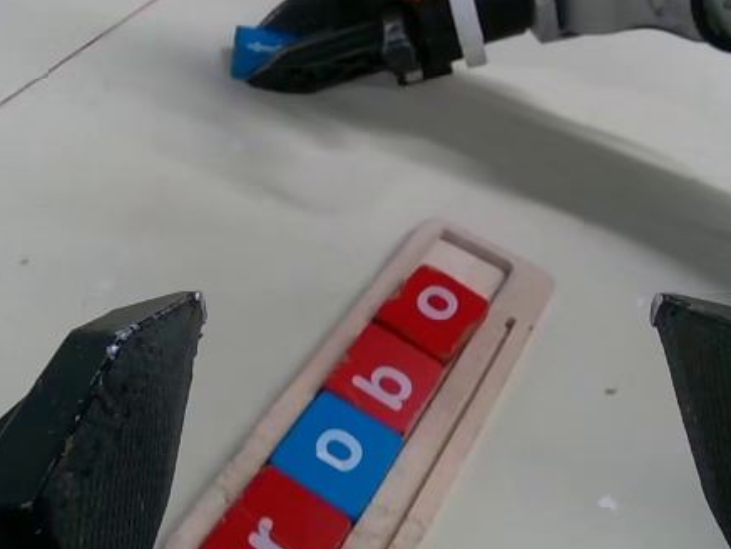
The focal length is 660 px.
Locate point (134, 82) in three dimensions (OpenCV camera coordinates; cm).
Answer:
(-10.8, -9.0, 30.8)

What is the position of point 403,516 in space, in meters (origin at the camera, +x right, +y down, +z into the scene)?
(0.012, 0.073, 0.201)

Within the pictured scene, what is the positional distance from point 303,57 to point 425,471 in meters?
0.195

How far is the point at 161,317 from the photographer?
0.089 meters

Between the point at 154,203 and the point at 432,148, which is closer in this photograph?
the point at 154,203

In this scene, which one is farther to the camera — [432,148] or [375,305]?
[432,148]

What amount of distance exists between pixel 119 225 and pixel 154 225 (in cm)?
1.3

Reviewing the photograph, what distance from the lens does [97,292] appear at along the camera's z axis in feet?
0.766

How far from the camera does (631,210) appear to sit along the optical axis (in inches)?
12.15

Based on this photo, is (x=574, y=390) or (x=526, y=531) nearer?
(x=526, y=531)

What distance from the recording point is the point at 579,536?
206 mm

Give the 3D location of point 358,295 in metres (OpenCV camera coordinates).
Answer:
(-0.002, 0.008, 0.252)

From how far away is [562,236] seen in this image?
0.950ft

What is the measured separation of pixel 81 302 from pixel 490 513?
15.4 centimetres

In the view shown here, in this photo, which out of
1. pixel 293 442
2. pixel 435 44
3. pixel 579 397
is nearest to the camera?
pixel 293 442

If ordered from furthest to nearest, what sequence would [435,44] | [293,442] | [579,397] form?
[435,44], [579,397], [293,442]

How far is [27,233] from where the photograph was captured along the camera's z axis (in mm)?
244

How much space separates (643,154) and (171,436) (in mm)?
313

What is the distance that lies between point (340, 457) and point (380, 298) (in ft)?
0.224

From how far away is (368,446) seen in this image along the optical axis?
0.676ft

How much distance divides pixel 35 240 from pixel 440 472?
0.549 ft

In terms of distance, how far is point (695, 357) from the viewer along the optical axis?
91 millimetres

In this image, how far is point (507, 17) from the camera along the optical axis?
292 millimetres
